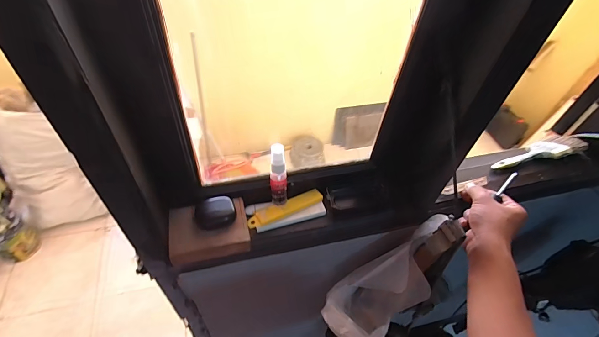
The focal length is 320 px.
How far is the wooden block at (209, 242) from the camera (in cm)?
46.8
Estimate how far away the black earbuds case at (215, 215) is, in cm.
46.4
